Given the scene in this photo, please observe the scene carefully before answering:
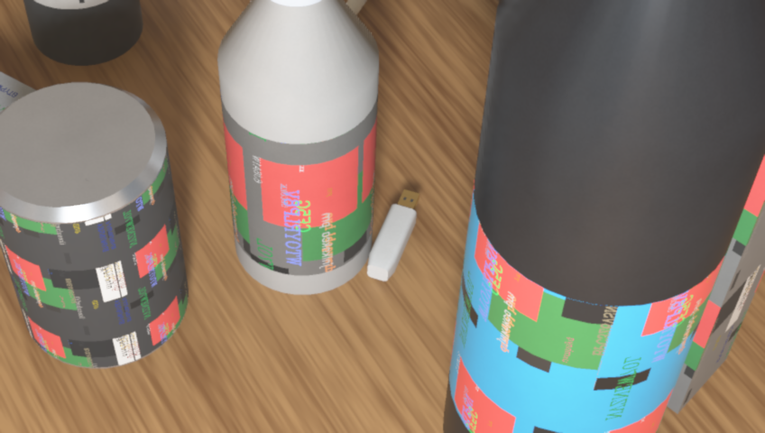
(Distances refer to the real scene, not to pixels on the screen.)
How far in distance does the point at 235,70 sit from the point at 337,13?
47 mm

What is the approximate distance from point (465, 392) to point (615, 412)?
62mm

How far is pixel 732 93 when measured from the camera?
34.8 cm

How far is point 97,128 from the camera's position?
512 mm

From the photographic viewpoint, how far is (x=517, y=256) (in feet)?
1.353

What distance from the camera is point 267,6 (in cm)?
49.4

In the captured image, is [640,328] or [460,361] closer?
[640,328]

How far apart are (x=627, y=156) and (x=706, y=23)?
42 millimetres

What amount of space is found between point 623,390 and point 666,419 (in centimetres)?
12.1

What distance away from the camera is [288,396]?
0.564m

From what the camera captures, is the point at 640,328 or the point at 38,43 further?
the point at 38,43

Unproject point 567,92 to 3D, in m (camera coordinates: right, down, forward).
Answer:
(0.051, -0.034, 0.353)

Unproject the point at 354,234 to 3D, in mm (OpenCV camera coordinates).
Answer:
(-13, 8, 580)

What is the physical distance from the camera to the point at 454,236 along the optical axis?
62.3cm

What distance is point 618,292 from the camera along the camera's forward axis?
15.91 inches

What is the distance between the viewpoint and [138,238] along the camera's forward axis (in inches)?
20.16

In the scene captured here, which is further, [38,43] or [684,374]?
[38,43]

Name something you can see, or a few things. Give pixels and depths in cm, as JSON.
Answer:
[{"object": "can", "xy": [91, 224], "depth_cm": 49.0}]
